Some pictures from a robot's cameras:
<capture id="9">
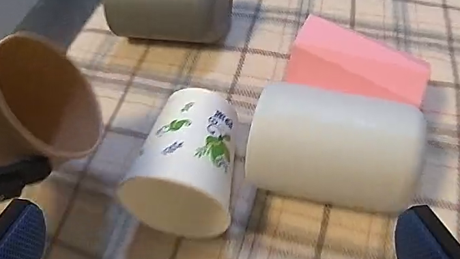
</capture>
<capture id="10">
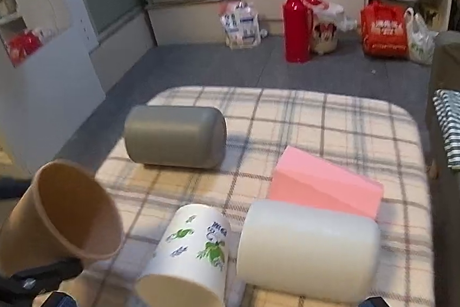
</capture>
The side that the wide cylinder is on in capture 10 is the right.
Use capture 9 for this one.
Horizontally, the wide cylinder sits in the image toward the right.
